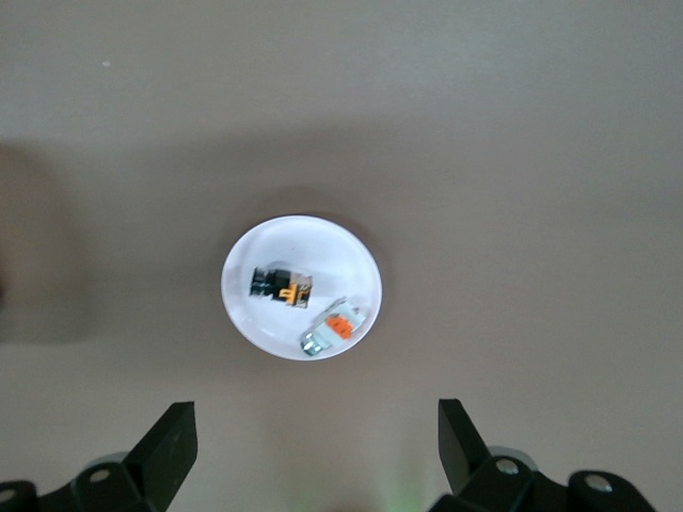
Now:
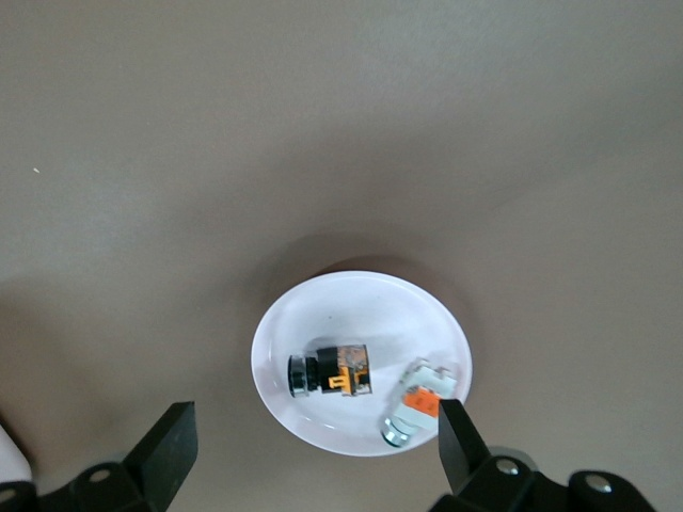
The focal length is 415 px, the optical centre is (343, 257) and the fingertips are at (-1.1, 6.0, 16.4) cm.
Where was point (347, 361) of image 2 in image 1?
[296, 281]
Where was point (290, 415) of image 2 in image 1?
[238, 313]
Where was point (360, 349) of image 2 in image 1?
[307, 277]
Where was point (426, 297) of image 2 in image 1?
[364, 255]
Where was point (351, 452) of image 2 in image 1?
[274, 352]
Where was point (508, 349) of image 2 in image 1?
[406, 308]
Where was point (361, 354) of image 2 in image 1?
[307, 280]
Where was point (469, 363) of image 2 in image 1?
[377, 310]
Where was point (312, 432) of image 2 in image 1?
[249, 330]
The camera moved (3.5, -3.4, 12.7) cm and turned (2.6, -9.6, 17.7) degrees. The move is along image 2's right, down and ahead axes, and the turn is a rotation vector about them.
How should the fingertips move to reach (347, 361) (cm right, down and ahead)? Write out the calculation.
In image 1: (296, 281)
Lens distortion: small
Without the rotation = (296, 281) rotated by (-2.6, 9.6, -17.7) degrees = (377, 302)
Parallax in y = 302 - 361 = -59 px
Pixels from centre = 302 - 257 = 45 px
Depth = (focal length * move down - pixels from centre * move ahead) / parallax = (415 * (-3.4) - 45 * 12.7) / (-59) = (-1411 - 571.5) / (-59) = -1982.5 / (-59) = 33.6 cm
Right of the camera = (x - centre x) * depth / focal length = (347 - 343) * 33.6 / 415 = 0.3 cm
Down from the camera = (y - centre y) * depth / focal length = (361 - 257) * 33.6 / 415 = 8.4 cm
Offset = (right, down, depth) - fingertips = (0.3, 8.4, 33.6) - (-1.1, 6.0, 16.4) = (1.4, 2.4, 17.2) cm
Between the fingers? no
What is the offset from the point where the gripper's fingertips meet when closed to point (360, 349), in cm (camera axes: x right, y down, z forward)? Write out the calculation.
In image 1: (307, 277)
Lens distortion: small
Without the rotation = (307, 277) rotated by (-2.6, 9.6, -17.7) degrees = (386, 295)
Parallax in y = 295 - 349 = -54 px
Pixels from centre = 295 - 257 = 38 px
Depth = (focal length * move down - pixels from centre * move ahead) / parallax = (415 * (-3.4) - 38 * 12.7) / (-54) = (-1411 - 482.6) / (-54) = -1893.6 / (-54) = 35.1 cm
Right of the camera = (x - centre x) * depth / focal length = (360 - 343) * 35.1 / 415 = 1.4 cm
Down from the camera = (y - centre y) * depth / focal length = (349 - 257) * 35.1 / 415 = 7.8 cm
Offset = (right, down, depth) - fingertips = (1.4, 7.8, 35.1) - (-1.1, 6.0, 16.4) = (2.5, 1.8, 18.7) cm
Between the fingers? no
